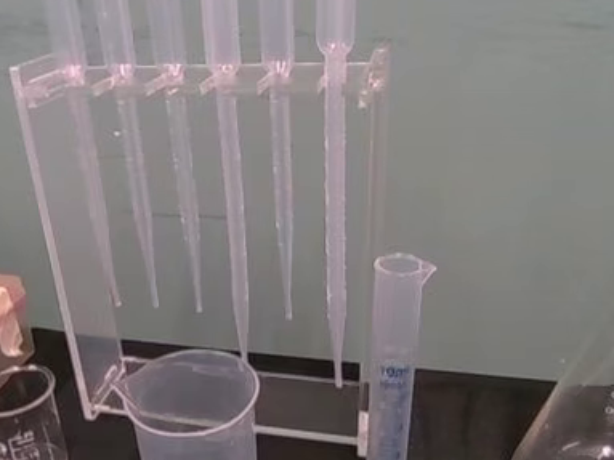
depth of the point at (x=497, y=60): 54.0 centimetres
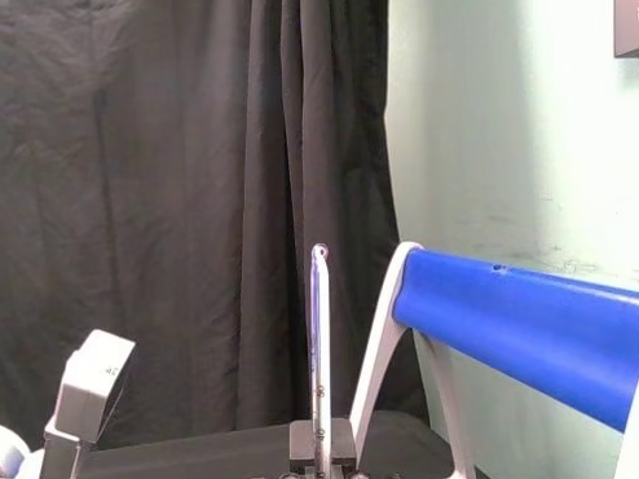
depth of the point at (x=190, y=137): 115.5 centimetres
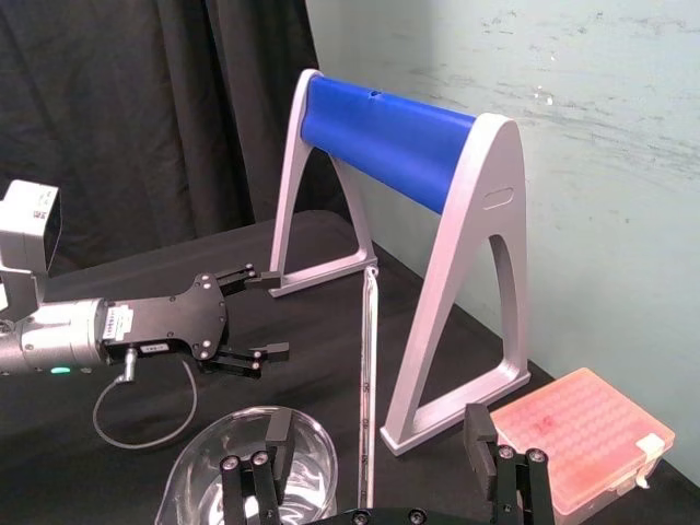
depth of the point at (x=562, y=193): 67.4 centimetres
